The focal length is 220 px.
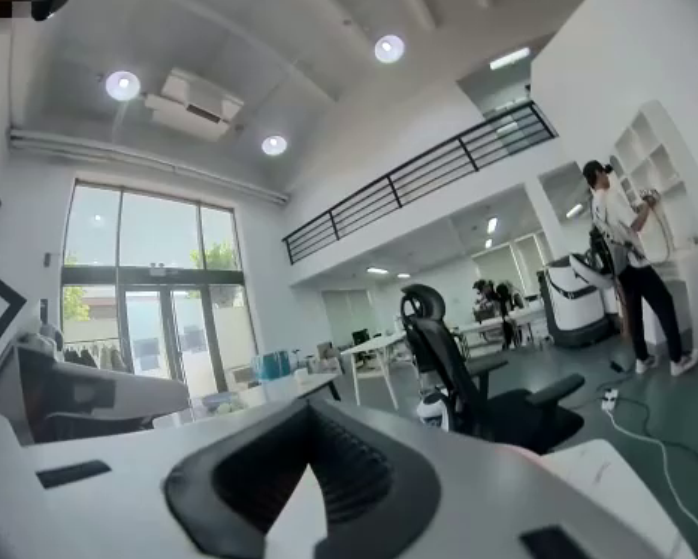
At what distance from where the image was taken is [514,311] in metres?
3.203

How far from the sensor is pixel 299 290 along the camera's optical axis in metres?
5.716

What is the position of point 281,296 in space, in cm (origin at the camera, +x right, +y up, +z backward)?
(-157.5, -40.1, -514.0)

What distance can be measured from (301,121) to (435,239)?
4176 millimetres

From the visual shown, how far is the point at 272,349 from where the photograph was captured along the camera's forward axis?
4.434 metres

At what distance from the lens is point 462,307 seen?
7038 mm

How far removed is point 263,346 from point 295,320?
1.127 meters

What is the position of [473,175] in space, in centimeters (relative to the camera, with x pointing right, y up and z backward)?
(203.7, 167.5, -338.4)

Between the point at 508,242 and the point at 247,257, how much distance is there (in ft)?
25.218

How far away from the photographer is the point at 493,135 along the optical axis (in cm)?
335.2

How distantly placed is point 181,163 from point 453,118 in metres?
5.222

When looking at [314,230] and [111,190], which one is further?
[314,230]

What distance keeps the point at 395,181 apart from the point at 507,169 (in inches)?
76.87

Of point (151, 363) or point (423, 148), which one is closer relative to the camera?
point (151, 363)

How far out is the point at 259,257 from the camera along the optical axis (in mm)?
4952

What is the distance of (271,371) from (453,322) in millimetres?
6074

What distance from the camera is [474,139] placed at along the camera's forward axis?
3441mm

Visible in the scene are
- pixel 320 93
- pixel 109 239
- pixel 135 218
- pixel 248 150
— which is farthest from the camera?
pixel 248 150

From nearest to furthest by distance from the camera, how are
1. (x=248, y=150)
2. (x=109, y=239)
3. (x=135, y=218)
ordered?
(x=109, y=239), (x=135, y=218), (x=248, y=150)

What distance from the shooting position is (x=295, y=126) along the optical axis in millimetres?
4865

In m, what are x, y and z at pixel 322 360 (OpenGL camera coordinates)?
(-0.613, -1.957, -5.184)

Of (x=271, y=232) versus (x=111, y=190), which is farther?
(x=271, y=232)

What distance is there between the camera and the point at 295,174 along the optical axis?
558.0 centimetres
